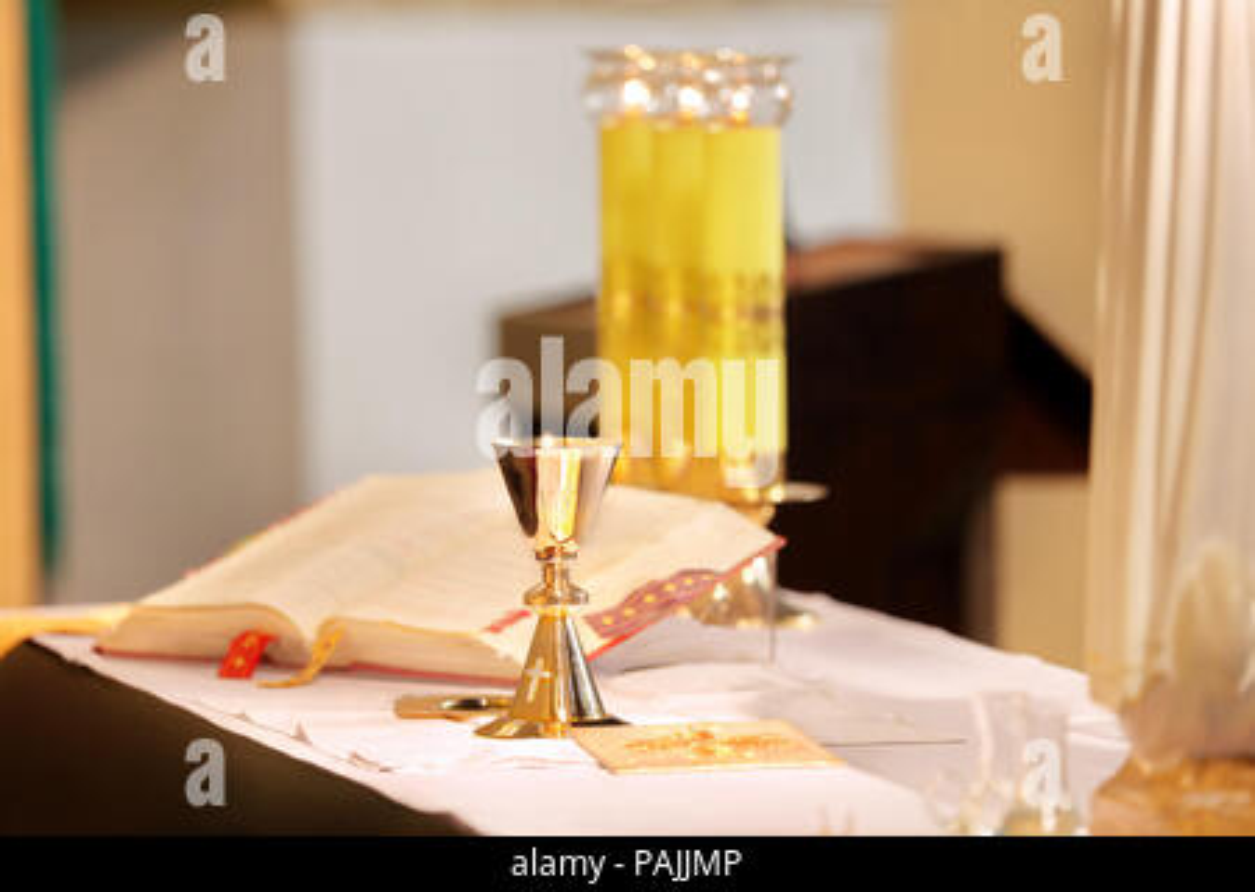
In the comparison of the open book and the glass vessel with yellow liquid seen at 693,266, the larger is the open book.
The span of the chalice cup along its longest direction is 0.2 metres.
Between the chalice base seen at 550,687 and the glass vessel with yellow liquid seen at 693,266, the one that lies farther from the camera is the glass vessel with yellow liquid.
